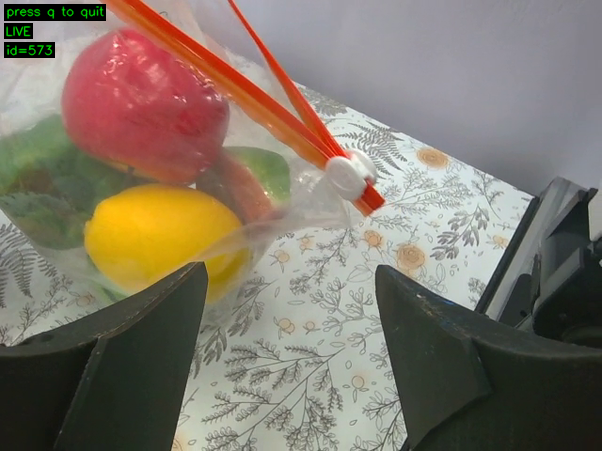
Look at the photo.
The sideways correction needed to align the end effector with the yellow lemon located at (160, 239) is 7 cm to the left.
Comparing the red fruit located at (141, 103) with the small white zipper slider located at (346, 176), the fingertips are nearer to the small white zipper slider.
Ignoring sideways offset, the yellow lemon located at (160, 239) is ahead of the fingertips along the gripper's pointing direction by 3 cm.
